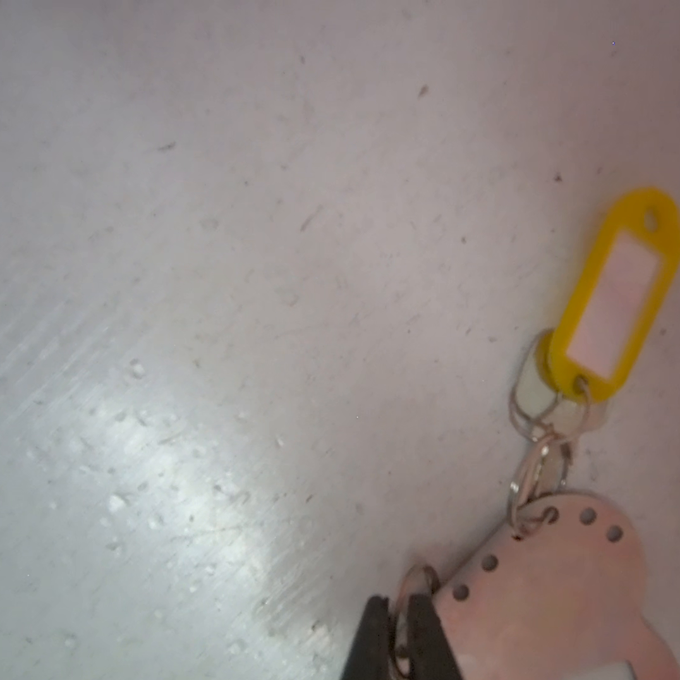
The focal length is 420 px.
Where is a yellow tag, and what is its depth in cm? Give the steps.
Location: (633, 259)
Endpoints: (580, 279), (655, 313)
Size in the image = √((655 − 580)² + (313 − 279)²) = 82 px
Real size ≈ 2.0 cm
Depth = focal length × real size / size in the image = 420 × 2.0 / 82 = 10.2 cm
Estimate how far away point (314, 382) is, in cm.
10.1
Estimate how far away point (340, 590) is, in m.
0.107
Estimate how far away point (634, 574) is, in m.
0.109
